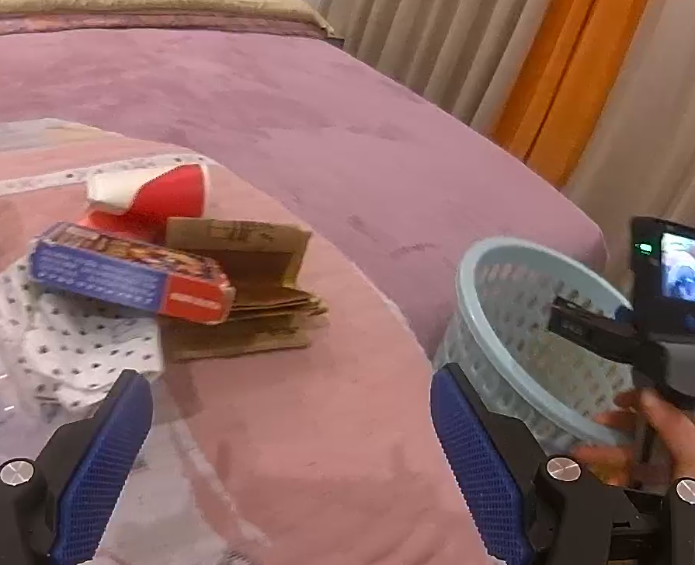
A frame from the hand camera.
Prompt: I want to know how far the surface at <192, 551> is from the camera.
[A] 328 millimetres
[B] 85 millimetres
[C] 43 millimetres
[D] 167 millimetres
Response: D

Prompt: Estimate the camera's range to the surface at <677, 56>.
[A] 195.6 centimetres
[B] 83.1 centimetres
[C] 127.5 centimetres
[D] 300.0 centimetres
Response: C

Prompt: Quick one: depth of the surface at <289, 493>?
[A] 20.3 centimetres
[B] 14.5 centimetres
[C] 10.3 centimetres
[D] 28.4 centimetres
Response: A

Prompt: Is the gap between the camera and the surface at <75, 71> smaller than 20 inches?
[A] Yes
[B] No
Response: B

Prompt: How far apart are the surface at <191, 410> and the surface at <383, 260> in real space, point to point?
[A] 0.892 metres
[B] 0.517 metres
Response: B

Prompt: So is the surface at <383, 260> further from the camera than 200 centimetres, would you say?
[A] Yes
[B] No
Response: B

